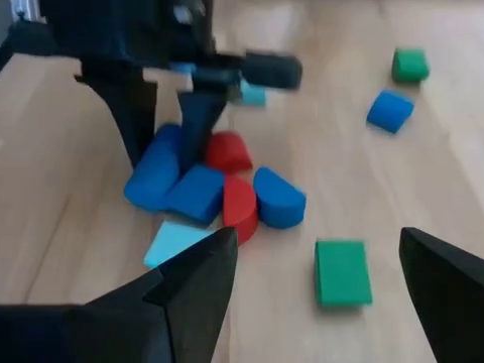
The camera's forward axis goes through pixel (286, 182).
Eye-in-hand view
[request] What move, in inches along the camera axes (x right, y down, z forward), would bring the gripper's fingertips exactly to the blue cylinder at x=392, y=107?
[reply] (3.2, -3.3, 6.8)
